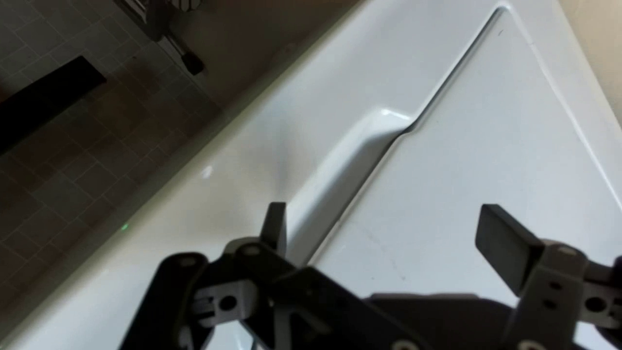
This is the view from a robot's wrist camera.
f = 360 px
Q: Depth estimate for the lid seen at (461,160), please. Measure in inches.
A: Approx. 9.7 inches
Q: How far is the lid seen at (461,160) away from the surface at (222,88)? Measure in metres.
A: Approx. 0.867 metres
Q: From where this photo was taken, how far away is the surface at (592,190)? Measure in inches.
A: Approx. 14.1 inches
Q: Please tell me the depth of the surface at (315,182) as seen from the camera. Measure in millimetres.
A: Approx. 188 millimetres
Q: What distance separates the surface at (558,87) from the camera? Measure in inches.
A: Approx. 13.3 inches
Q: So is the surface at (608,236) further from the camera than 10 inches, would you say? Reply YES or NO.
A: YES
